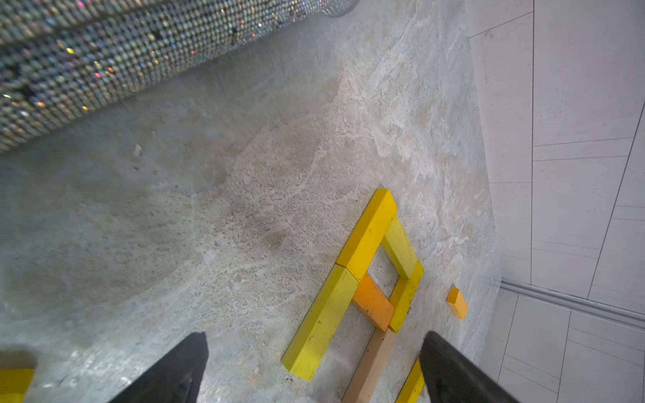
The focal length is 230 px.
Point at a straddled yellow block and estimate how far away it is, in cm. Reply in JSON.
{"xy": [305, 351], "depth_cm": 17.6}
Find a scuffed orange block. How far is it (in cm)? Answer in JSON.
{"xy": [455, 300], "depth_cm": 40.8}
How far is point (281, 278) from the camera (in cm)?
16.9
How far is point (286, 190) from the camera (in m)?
0.164
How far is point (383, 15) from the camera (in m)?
0.212
